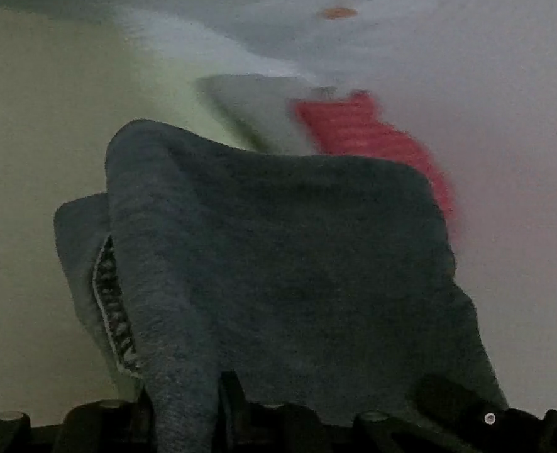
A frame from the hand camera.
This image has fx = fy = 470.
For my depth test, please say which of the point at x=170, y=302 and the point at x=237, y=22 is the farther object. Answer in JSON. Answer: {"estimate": "point at x=237, y=22"}
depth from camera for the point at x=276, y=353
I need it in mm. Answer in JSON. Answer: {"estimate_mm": 161}
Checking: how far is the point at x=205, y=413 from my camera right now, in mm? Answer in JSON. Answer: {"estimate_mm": 112}
